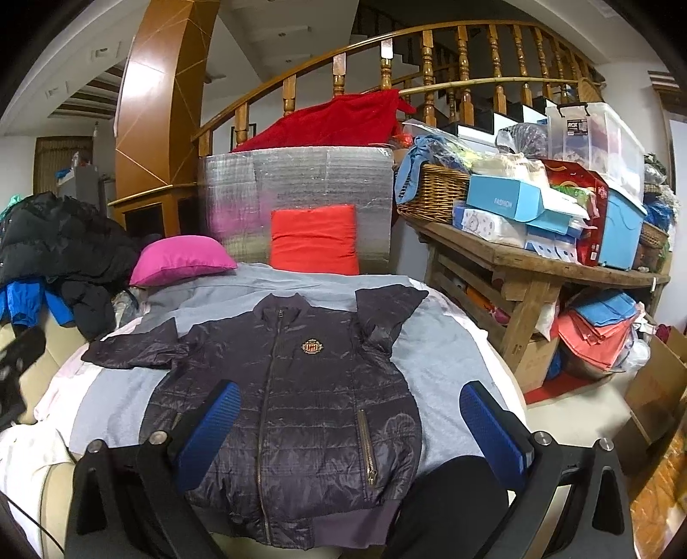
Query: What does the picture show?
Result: A dark zip-up jacket is spread out on a grey-covered surface between two gripper jaws, with cushions behind it and a cluttered wooden table beside a curved staircase railing.
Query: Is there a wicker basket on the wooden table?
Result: Yes, a wicker basket sits on the table.
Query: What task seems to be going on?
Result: It looks like a jacket is laid out to be folded.
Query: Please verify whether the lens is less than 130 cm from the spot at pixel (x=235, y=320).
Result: Yes.
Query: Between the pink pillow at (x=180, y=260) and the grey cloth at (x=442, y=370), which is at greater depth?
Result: The pink pillow.
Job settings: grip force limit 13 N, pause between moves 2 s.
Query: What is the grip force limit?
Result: 13 N
